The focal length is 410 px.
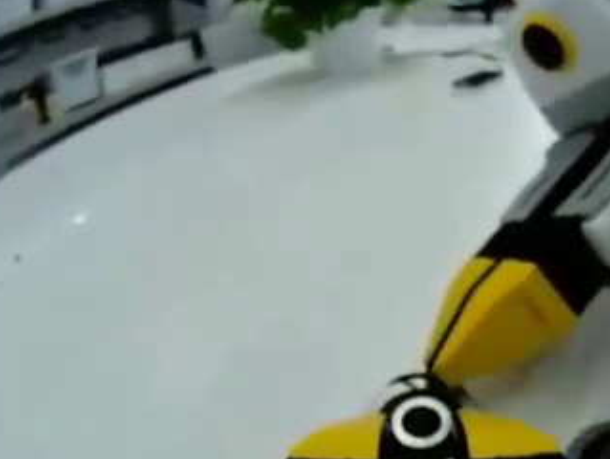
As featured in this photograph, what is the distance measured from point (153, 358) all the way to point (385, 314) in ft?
0.40

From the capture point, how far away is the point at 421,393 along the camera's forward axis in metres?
0.12

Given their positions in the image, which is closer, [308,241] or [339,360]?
[339,360]

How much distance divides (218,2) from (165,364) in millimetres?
2325

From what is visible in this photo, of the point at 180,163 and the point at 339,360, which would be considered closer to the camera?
the point at 339,360

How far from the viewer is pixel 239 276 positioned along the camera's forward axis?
0.24 meters

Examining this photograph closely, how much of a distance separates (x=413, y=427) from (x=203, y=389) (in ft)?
0.32

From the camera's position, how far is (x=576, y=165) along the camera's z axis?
0.446 feet

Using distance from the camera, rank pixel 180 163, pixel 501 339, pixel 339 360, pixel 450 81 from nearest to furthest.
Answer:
pixel 501 339, pixel 339 360, pixel 180 163, pixel 450 81

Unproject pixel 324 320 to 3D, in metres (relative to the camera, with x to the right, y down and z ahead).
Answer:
(0.008, 0.044, 0.194)

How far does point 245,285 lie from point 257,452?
0.11 metres

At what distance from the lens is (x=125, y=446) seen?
15.0 centimetres

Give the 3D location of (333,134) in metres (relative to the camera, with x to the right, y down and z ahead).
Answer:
(0.029, -0.102, 0.431)

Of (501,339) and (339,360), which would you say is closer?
(501,339)

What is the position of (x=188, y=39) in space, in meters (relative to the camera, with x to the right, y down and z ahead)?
(-0.831, -1.213, 2.402)

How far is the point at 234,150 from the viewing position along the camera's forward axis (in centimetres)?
45.7

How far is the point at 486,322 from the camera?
0.12 m

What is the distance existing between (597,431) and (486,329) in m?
0.05

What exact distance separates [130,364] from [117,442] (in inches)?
1.92

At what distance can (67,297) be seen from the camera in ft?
0.87

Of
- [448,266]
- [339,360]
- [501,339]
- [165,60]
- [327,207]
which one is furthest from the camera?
[165,60]

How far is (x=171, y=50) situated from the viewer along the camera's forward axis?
7.626ft

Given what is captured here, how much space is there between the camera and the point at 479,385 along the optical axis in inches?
5.54
